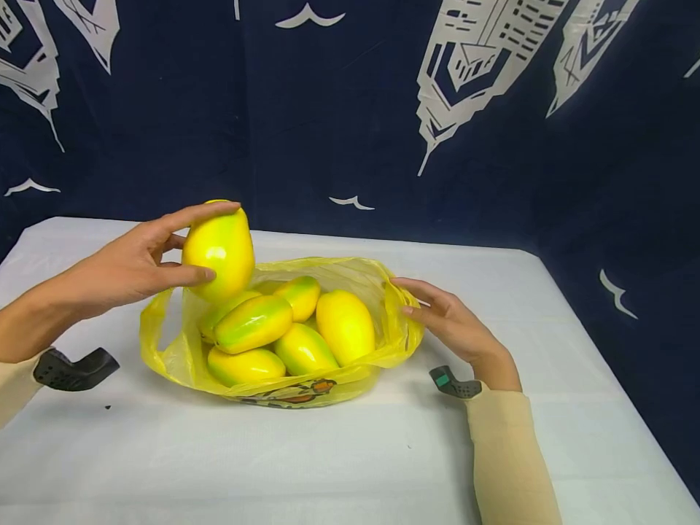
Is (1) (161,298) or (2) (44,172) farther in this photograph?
(2) (44,172)

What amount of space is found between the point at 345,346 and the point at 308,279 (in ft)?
0.464

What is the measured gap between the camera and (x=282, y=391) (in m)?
0.419

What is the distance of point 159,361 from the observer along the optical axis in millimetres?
354

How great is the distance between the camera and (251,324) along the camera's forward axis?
1.367ft

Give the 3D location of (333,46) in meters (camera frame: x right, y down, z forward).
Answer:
(-0.021, -0.296, 0.431)

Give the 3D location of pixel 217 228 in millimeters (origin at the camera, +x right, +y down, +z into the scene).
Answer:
(-121, -35, 306)

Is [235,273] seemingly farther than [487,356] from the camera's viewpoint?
No

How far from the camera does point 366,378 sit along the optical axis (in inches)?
18.20

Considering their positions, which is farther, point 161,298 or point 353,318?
point 353,318

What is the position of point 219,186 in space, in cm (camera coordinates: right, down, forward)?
(-22.7, -14.8, 58.4)

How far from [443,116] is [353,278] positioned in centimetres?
29.1

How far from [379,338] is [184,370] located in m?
0.276

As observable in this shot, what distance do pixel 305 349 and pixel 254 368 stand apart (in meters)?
0.072

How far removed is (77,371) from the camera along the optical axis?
0.813ft

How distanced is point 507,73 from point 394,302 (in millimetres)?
358

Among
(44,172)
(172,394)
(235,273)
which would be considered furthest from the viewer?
(44,172)

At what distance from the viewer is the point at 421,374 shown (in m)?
0.539

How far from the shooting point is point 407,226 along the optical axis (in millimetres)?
713

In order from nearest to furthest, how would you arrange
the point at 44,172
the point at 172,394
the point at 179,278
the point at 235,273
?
the point at 179,278 → the point at 235,273 → the point at 172,394 → the point at 44,172

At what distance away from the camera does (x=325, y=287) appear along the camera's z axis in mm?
584

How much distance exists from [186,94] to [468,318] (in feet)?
1.625

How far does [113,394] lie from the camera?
0.415 m
